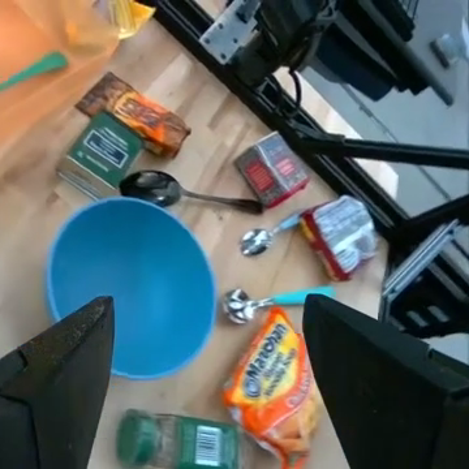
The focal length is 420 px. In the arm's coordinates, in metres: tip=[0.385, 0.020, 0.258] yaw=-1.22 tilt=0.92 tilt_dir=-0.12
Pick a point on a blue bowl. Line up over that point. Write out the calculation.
Blue bowl: pixel (130, 282)
Going straight down, the gripper lands at: (4, 395)
Offset right in the image ~ 0.098 m
Offset up in the image ~ 0.107 m
Image right, in the arm's axes = (cos(yaw), sin(yaw)) = (cos(-1.22), sin(-1.22)) = (0.344, -0.939)
Image up, in the arm's axes = (-sin(yaw), cos(yaw)) = (0.939, 0.344)
Move = offset right * image right + offset up * image up = 0.098 * (0.344, -0.939) + 0.107 * (0.939, 0.344) = (0.134, -0.055) m
Goal = tip + move = (0.385, 0.020) + (0.134, -0.055) = (0.519, -0.035) m
Distance to move = sqrt(0.134**2 + (-0.055)**2) = 0.145 m
Lined up before the move (within 0.02 m)? 0.145 >= 0.02, so no
